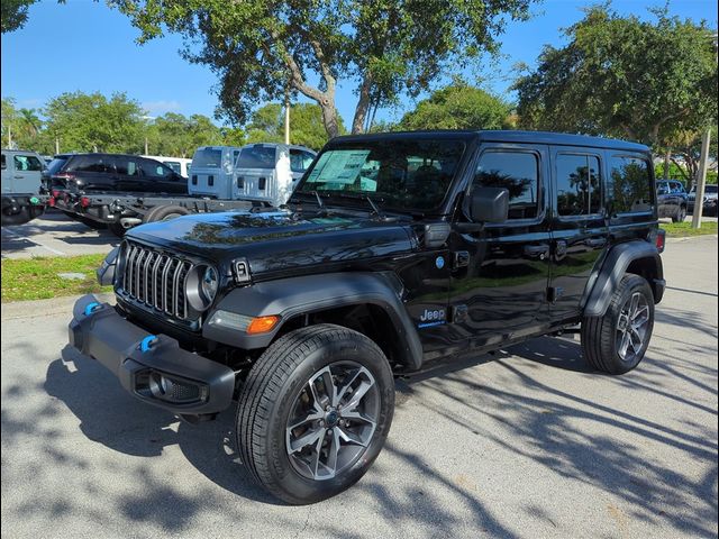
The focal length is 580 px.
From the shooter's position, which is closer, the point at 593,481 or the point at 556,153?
the point at 593,481

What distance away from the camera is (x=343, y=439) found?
9.95ft

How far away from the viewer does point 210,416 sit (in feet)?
9.03

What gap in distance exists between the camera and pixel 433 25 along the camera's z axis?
10.0m

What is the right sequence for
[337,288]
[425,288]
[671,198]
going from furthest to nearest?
[671,198]
[425,288]
[337,288]

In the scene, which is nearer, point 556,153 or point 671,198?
point 556,153

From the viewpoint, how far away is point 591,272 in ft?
14.7

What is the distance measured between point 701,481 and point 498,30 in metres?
9.71

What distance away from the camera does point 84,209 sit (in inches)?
388

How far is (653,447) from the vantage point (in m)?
3.64

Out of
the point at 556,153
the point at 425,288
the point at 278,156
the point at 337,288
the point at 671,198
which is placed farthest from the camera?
the point at 671,198

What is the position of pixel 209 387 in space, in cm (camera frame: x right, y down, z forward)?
(-66, 53, 255)

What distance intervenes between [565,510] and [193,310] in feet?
6.95

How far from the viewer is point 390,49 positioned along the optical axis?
1060cm

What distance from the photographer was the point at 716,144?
34.7m

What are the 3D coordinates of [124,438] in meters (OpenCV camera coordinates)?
(-1.40, 1.00, 3.42)

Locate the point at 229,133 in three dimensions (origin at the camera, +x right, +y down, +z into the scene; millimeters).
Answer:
(-9186, -9663, 40781)

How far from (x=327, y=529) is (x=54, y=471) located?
1504mm

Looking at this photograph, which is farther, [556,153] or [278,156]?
[278,156]

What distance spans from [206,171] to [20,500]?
12769 mm

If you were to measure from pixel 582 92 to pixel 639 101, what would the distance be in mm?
1575

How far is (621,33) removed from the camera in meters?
15.6

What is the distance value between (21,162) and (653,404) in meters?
14.9
